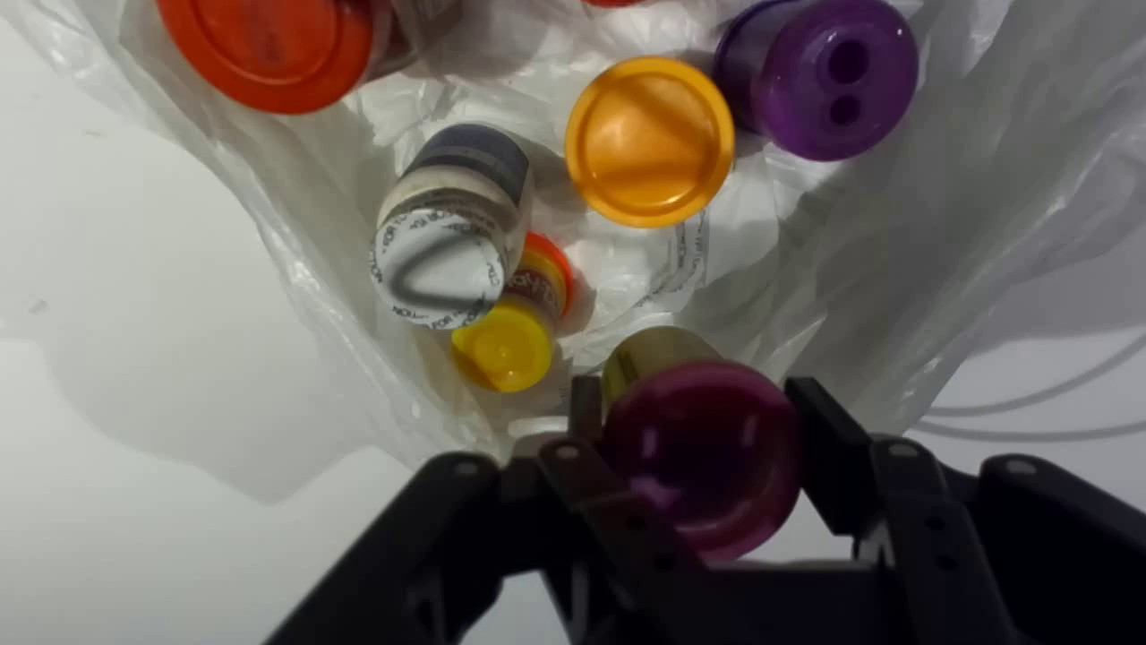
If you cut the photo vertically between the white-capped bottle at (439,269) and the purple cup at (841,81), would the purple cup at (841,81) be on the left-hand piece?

no

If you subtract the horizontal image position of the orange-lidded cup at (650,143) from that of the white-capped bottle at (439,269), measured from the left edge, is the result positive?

no

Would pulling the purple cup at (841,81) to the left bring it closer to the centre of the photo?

yes

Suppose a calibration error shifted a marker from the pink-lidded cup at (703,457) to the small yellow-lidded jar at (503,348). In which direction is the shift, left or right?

left

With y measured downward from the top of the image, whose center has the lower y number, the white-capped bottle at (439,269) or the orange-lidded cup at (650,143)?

the orange-lidded cup

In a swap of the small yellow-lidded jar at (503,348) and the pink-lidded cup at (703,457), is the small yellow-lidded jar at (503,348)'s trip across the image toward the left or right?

right

